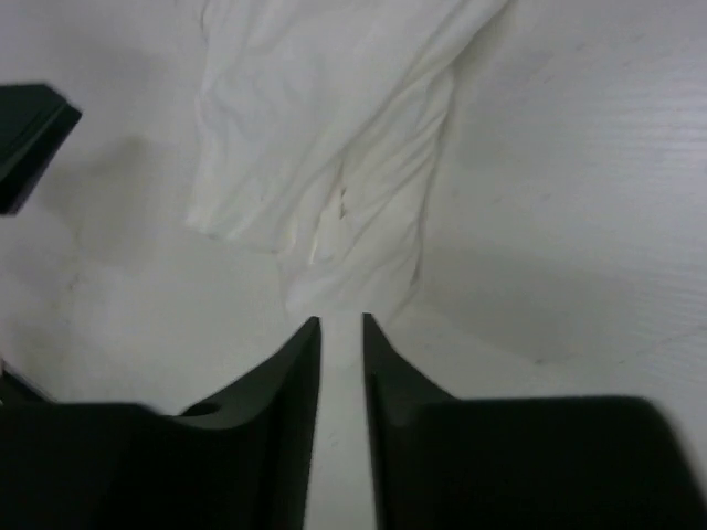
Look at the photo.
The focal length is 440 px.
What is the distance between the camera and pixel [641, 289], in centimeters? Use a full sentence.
In camera coordinates, pixel [641, 289] has a depth of 16.1 centimeters.
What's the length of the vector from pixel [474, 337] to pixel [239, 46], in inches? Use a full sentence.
A string stretched from pixel [474, 337] to pixel [239, 46] would measure 8.4 inches.
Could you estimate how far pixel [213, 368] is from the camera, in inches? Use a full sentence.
The distance between the lens and pixel [213, 368] is 11.4 inches.
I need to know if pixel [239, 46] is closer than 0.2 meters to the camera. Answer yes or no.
No.
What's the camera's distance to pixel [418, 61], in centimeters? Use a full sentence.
From the viewpoint of this photo, pixel [418, 61] is 20.0 centimeters away.
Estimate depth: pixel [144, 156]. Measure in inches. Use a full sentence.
The distance between the lens and pixel [144, 156] is 12.3 inches.
